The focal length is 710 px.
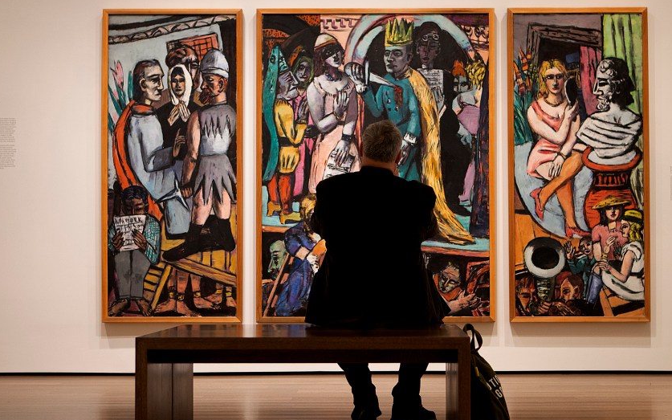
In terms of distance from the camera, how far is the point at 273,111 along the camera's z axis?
20.9 ft

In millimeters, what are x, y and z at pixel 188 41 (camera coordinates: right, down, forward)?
(-1303, -1489, 6454)

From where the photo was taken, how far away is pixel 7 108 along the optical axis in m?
6.56

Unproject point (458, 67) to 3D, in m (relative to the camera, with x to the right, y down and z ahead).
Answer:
(1.08, -1.26, 6.29)

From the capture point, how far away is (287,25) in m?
6.41

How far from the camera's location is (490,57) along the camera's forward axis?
20.6 ft

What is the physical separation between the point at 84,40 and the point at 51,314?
97.0 inches

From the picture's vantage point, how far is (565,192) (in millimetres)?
6161

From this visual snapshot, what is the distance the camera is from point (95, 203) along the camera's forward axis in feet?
21.2

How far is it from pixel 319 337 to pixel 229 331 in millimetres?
575

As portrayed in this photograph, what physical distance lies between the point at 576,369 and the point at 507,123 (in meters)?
2.26

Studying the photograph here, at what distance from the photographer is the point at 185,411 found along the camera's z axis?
3.82 meters

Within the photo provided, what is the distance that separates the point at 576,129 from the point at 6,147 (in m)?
5.08

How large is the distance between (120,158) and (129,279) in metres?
1.06

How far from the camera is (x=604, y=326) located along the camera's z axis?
6.11 metres

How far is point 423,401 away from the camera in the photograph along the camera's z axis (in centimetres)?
477

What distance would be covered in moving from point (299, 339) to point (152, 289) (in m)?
3.54

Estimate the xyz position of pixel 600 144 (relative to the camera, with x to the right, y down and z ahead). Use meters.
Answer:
(2.34, -0.57, 6.18)
